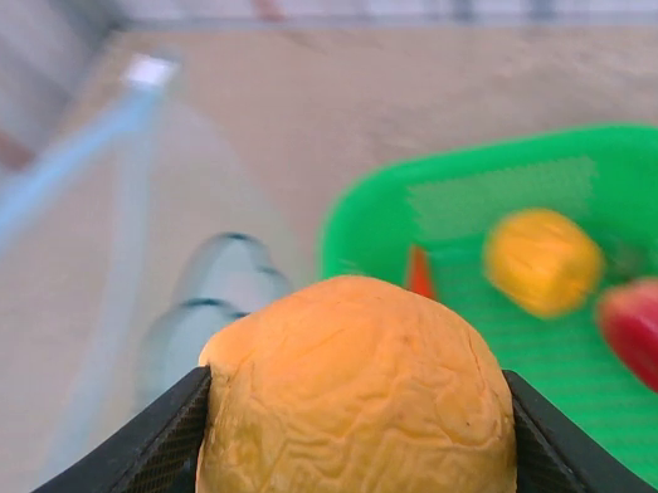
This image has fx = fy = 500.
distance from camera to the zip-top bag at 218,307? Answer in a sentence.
The zip-top bag at 218,307 lies at roughly 48.2 cm from the camera.
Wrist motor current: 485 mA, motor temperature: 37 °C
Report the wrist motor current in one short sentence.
The wrist motor current is 485 mA.
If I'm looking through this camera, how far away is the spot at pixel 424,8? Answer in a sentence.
The z-distance from the camera to the spot at pixel 424,8 is 56.9 cm.
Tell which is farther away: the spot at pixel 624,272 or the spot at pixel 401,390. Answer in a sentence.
Between the spot at pixel 624,272 and the spot at pixel 401,390, the greater distance from the camera belongs to the spot at pixel 624,272.
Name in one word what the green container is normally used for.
Storage
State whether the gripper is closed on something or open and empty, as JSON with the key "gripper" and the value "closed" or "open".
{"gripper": "closed"}
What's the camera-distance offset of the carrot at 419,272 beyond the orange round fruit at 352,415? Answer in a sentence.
Compared with the orange round fruit at 352,415, the carrot at 419,272 is farther from the lens by 33.1 cm.
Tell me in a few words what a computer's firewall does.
Filters network traffic
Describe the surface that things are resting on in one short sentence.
Things are resting on a plain beige surface.
